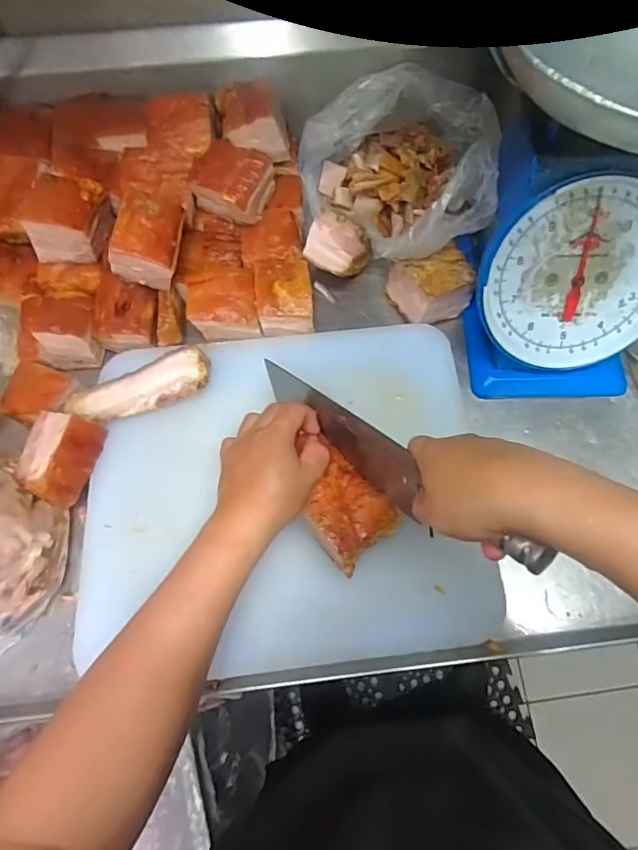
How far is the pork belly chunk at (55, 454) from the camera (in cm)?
49.1
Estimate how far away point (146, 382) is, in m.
0.511
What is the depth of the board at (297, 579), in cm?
51.5
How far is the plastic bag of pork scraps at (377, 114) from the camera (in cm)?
60.0
